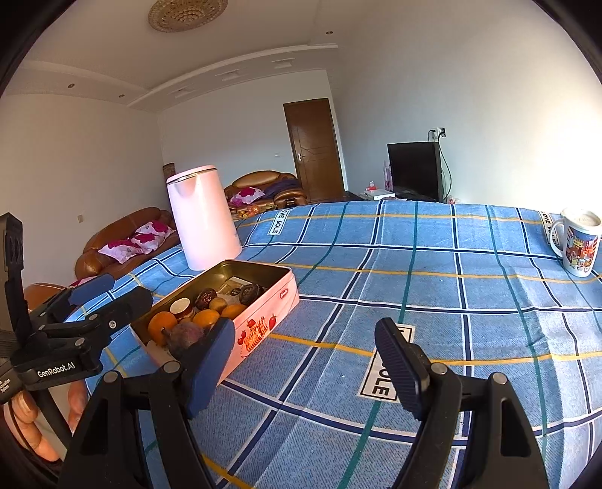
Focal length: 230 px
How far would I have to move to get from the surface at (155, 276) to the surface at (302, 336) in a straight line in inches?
15.9

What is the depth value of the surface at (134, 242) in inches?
81.6

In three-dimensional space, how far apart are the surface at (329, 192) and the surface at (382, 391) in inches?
177.9

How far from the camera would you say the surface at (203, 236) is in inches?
17.6

